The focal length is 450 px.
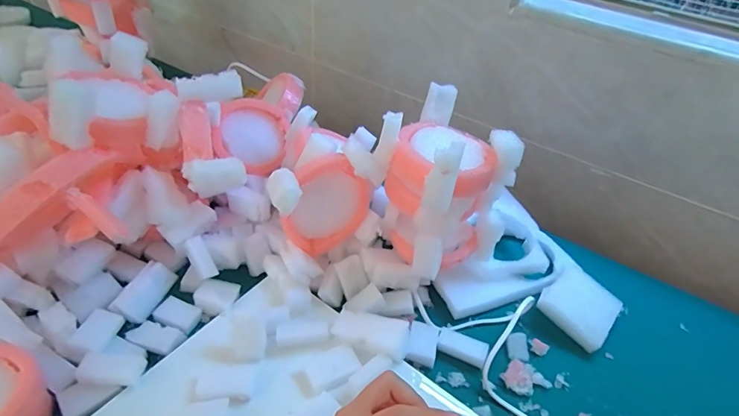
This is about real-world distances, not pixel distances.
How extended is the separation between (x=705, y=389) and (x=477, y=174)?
327 millimetres

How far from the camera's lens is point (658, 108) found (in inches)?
22.35

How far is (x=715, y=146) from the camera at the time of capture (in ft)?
1.802

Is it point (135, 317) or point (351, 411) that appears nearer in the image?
point (351, 411)

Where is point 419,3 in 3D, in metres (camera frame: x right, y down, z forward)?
(0.075, -0.304, 0.667)

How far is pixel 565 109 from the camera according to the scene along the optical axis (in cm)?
65.2

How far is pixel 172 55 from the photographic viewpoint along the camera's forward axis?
1.031 metres

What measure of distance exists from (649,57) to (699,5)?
0.170m

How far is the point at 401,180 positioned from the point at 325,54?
0.457 meters

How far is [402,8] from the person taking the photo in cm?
69.0

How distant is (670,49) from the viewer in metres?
0.526

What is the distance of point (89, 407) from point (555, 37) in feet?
2.185

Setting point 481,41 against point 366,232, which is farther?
point 481,41

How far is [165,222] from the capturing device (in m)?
0.471

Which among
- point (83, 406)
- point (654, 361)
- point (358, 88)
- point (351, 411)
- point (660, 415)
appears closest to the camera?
point (351, 411)

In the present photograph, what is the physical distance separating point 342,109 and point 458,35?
0.267 metres

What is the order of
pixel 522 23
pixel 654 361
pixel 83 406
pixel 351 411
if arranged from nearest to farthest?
pixel 351 411 < pixel 83 406 < pixel 654 361 < pixel 522 23

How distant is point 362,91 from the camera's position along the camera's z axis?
0.804 m

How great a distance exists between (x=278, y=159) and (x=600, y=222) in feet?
1.637

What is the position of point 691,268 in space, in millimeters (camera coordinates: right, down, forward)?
(477, 90, 664)

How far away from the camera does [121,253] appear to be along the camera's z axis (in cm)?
49.0

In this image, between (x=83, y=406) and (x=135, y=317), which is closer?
(x=83, y=406)

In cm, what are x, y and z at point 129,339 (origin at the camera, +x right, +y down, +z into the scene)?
(-23.0, 12.7, 43.1)
